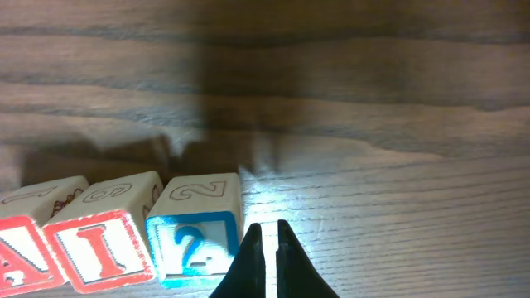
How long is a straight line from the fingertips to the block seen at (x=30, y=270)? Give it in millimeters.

79

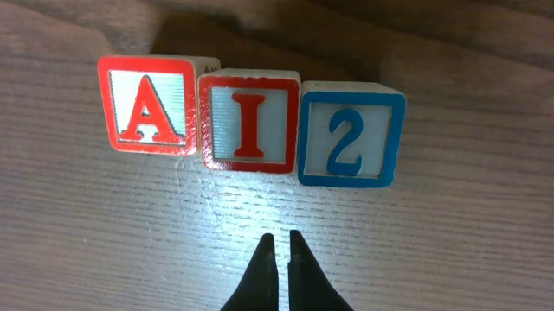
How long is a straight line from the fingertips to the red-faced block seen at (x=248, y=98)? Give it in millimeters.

53

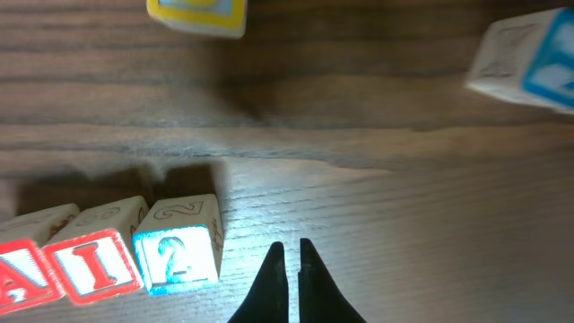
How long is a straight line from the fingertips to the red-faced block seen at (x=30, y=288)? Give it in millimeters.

102

